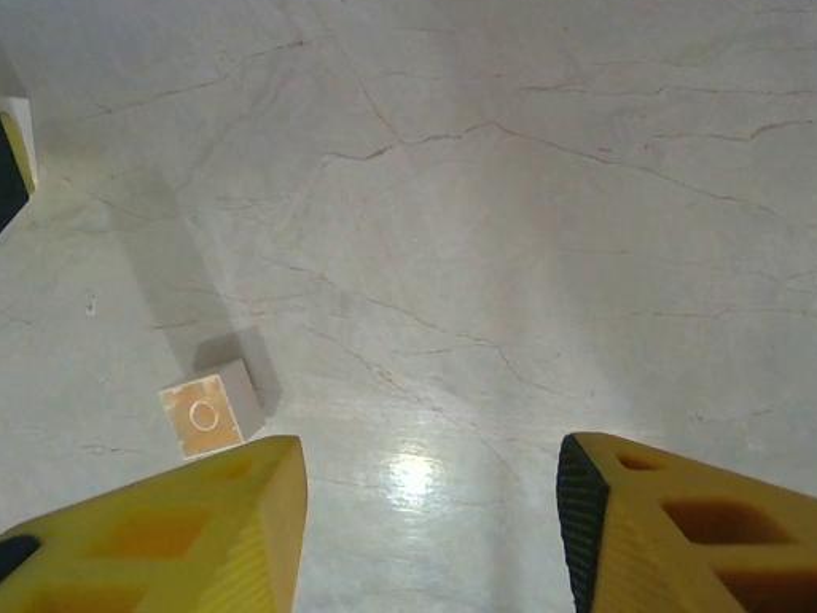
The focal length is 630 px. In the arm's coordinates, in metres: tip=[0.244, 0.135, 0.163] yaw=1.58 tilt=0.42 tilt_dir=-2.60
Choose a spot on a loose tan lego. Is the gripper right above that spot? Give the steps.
Loose tan lego: at (207, 416)
Going straight down, the gripper lands at: (520, 286)
Error right in the image ≈ -0.128 m
Error up in the image ≈ -0.055 m
Image right, in the arm's axes = (cos(yaw), sin(yaw)) = (cos(1.58), sin(1.58)) = (-0.009, 1.000)
Image up, in the arm's axes = (-sin(yaw), cos(yaw)) = (-1.000, -0.009)
Move = error right × image right + error up × image up = -0.128 × (-0.009, 1.000) + (-0.055) × (-1.000, -0.009) = (0.056, -0.128) m
Goal = tip + move = (0.244, 0.135) + (0.056, -0.128) = (0.300, 0.007) m
Distance to move = √(0.056² + (-0.128)²) = 0.140 m
Lined up (within 0.02 m)? 0.140 ≥ 0.02, so no
